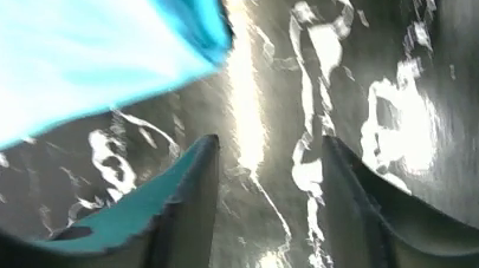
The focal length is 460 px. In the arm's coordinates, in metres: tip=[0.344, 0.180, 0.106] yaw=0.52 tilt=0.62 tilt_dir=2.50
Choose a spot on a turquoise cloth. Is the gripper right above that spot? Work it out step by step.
Turquoise cloth: pixel (54, 1)
Where the gripper would land: (322, 68)
Error right in the picture ≈ -0.130 m
Error up in the picture ≈ 0.035 m
Picture right, in the arm's axes = (cos(yaw), sin(yaw)) = (cos(0.52), sin(0.52)) = (0.868, 0.497)
Picture up, in the arm's axes = (-sin(yaw), cos(yaw)) = (-0.497, 0.868)
Move = error right × picture right + error up × picture up = -0.130 × (0.868, 0.497) + 0.035 × (-0.497, 0.868) = (-0.130, -0.034) m
Target = tip + move = (0.344, 0.180) + (-0.130, -0.034) = (0.214, 0.146) m
Distance to move = √((-0.130)² + (-0.034)²) = 0.134 m
Lined up (within 0.02 m)? 0.134 ≥ 0.02, so no
